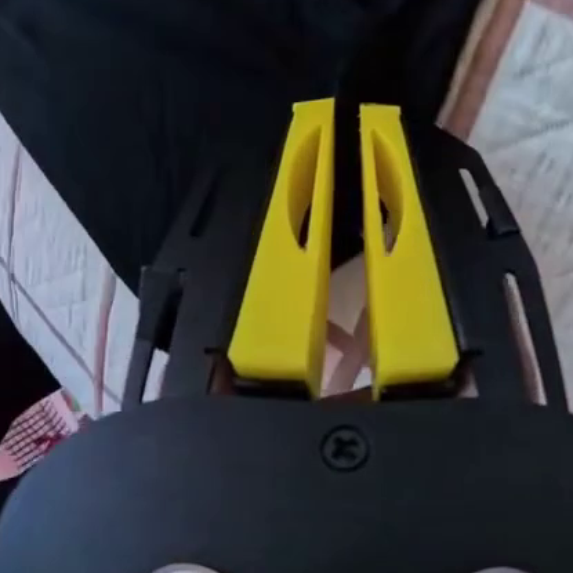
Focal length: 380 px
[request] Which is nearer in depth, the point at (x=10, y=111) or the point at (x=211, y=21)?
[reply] point at (x=211, y=21)
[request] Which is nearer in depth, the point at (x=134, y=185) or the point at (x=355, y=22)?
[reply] point at (x=355, y=22)
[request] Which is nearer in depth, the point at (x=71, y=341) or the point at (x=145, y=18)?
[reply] point at (x=145, y=18)
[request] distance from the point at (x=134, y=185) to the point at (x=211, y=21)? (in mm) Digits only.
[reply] 129
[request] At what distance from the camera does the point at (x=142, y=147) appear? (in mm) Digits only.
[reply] 256
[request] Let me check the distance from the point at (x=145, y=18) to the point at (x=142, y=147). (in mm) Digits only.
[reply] 94
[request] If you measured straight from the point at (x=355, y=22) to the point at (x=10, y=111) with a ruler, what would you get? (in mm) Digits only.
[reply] 393
